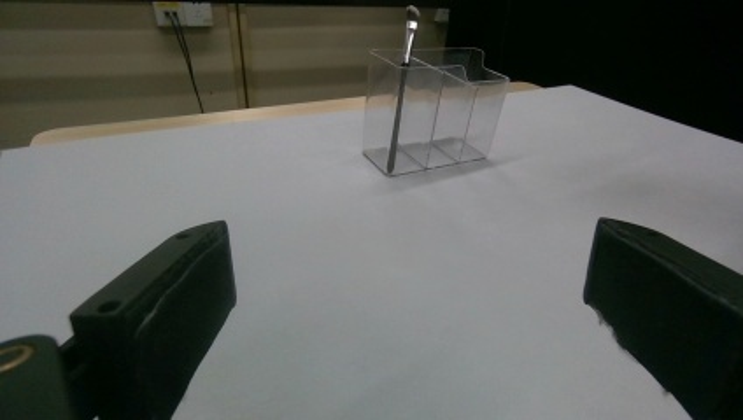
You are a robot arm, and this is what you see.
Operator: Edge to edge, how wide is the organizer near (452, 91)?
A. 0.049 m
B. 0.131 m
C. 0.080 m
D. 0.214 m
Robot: B
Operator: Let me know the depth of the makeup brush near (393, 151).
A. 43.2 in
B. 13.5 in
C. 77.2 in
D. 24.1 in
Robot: B
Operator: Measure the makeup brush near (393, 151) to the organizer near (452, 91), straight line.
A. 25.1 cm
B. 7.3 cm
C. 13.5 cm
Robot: B
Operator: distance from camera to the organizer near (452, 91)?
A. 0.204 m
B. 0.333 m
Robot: B
